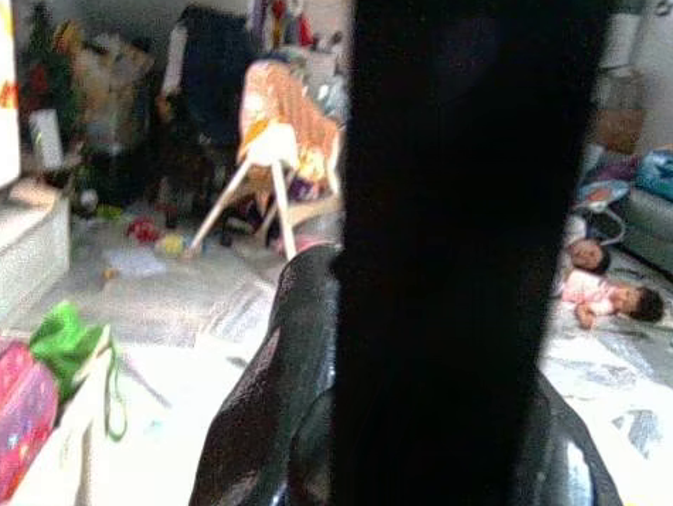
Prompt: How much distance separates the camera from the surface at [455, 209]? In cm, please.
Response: 5.1 cm

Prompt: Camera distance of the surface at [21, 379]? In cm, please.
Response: 77.7 cm

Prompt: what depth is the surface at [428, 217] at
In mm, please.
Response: 51 mm

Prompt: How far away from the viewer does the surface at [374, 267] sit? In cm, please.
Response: 5.2 cm

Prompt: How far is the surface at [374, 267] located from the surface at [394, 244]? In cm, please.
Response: 0.3 cm

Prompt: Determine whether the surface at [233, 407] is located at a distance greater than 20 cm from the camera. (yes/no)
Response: No

